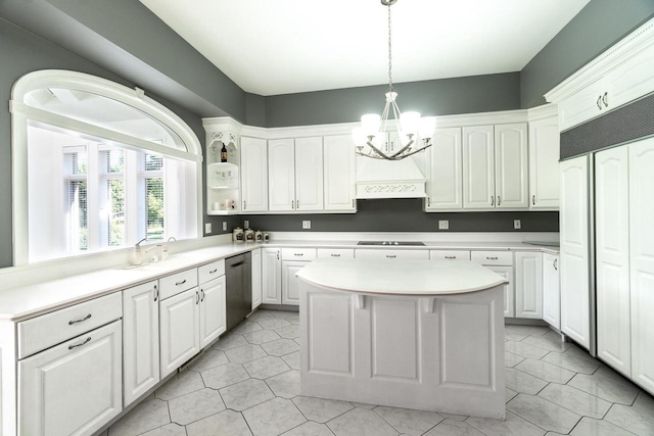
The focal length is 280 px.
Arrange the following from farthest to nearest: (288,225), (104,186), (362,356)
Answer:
1. (288,225)
2. (104,186)
3. (362,356)

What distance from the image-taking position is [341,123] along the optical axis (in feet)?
12.5

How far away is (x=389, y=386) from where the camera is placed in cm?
185

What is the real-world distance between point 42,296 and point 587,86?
4007mm

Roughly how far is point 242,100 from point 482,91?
3.09 m

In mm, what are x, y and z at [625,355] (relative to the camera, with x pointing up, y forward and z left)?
(-975, 1999, -2112)

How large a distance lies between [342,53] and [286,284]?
2753 millimetres

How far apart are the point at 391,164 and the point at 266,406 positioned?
9.05ft

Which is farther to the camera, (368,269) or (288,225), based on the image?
(288,225)

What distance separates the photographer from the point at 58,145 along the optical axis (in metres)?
2.14

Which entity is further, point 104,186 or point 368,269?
point 104,186

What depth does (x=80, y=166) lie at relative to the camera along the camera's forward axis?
3.11 meters

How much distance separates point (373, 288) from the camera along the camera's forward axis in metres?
1.59

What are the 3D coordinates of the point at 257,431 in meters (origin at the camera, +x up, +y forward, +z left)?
(-1.28, 1.69, 0.42)

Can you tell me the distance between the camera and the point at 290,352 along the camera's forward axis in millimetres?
2652

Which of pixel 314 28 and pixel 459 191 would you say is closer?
pixel 314 28

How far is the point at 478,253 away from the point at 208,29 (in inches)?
138

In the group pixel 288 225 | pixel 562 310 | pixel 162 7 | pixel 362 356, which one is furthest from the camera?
pixel 288 225

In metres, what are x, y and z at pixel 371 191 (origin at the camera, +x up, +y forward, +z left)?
(0.33, 3.49, -0.55)

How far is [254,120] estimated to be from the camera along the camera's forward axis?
3992 millimetres

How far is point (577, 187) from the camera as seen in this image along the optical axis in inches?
96.3

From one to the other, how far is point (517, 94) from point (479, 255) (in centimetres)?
203

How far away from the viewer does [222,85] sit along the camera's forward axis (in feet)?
10.8
